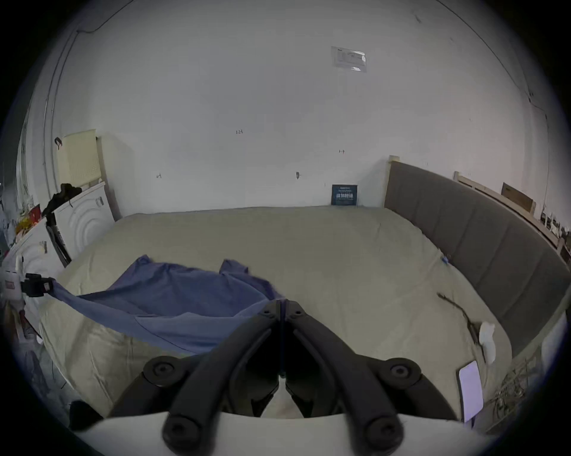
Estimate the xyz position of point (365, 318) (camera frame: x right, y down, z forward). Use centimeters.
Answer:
(19.4, 21.6, 34.1)

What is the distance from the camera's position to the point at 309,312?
14.76 inches

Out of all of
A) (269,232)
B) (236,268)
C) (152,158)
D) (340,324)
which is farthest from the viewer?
(152,158)

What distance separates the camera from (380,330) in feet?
1.00

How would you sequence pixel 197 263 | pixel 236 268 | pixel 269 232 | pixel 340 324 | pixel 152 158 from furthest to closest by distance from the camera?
pixel 152 158, pixel 269 232, pixel 197 263, pixel 236 268, pixel 340 324

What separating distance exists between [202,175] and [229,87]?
0.58m

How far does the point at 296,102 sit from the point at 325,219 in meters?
0.69

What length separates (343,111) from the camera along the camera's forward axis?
0.81 metres

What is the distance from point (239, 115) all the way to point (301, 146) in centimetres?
41.3

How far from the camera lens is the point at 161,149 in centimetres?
86.5

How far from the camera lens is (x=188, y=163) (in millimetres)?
927

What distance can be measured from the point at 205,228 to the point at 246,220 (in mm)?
217

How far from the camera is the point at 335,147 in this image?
2.997 ft

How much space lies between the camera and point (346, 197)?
1.06m

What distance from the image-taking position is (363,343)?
0.939ft

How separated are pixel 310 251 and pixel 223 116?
2.929 ft

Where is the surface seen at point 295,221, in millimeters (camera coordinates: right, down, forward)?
(48, -31, 819)

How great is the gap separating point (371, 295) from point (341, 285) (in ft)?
0.29

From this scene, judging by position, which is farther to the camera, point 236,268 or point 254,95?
point 254,95

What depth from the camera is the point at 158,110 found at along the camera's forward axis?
0.73m

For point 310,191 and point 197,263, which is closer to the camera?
point 197,263

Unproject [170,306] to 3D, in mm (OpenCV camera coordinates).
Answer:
(-314, 214, 360)

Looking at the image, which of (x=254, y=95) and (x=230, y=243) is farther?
(x=254, y=95)
